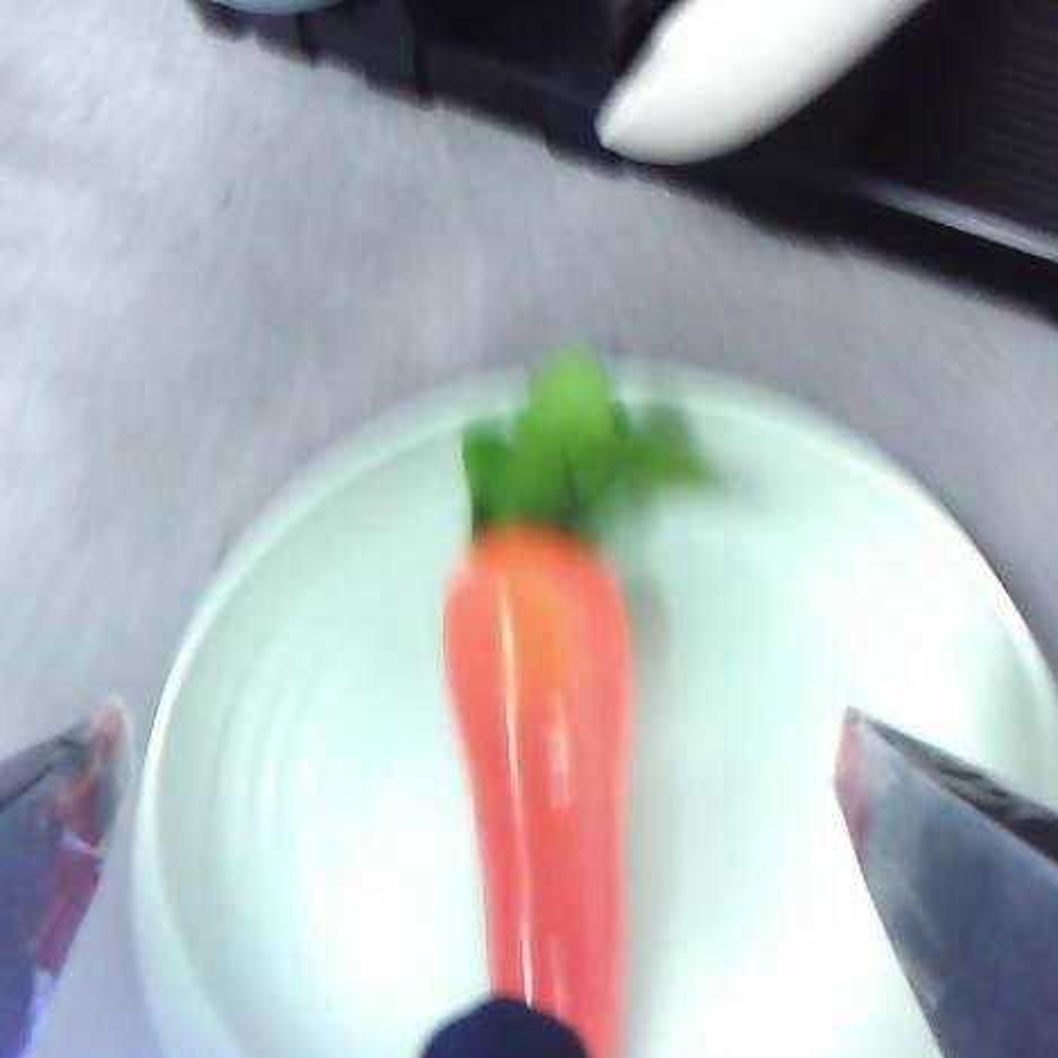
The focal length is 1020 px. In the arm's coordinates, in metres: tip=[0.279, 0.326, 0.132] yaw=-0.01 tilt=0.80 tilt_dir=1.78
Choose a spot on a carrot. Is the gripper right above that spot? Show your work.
Carrot: pixel (541, 726)
Where the gripper would land: (575, 824)
Offset right in the image ≈ -0.005 m
Offset up in the image ≈ 0.019 m
Image right, in the arm's axes = (cos(yaw), sin(yaw)) = (cos(-0.01), sin(-0.01)) = (1.000, -0.010)
Image up, in the arm's axes = (-sin(yaw), cos(yaw)) = (0.010, 1.000)
Move = offset right × image right + offset up × image up = -0.005 × (1.000, -0.010) + 0.019 × (0.010, 1.000) = (-0.005, 0.019) m
Goal = tip + move = (0.279, 0.326) + (-0.005, 0.019) = (0.274, 0.345) m
Length of the move = √((-0.005)² + 0.019²) = 0.01965 m
Lined up (within 0.02 m)? 0.01965 < 0.02, so yes
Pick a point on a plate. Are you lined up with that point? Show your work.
Plate: pixel (290, 749)
Where the gripper would land: (575, 824)
Offset right in the image ≈ -0.076 m
Offset up in the image ≈ 0.024 m
Image right, in the arm's axes = (cos(yaw), sin(yaw)) = (cos(-0.01), sin(-0.01)) = (1.000, -0.010)
Image up, in the arm's axes = (-sin(yaw), cos(yaw)) = (0.010, 1.000)
Move = offset right × image right + offset up × image up = -0.076 × (1.000, -0.010) + 0.024 × (0.010, 1.000) = (-0.076, 0.025) m
Goal = tip + move = (0.279, 0.326) + (-0.076, 0.025) = (0.203, 0.351) m
Length of the move = √((-0.076)² + 0.025²) = 0.080 m
Lined up (within 0.02 m)? 0.080 ≥ 0.02, so no
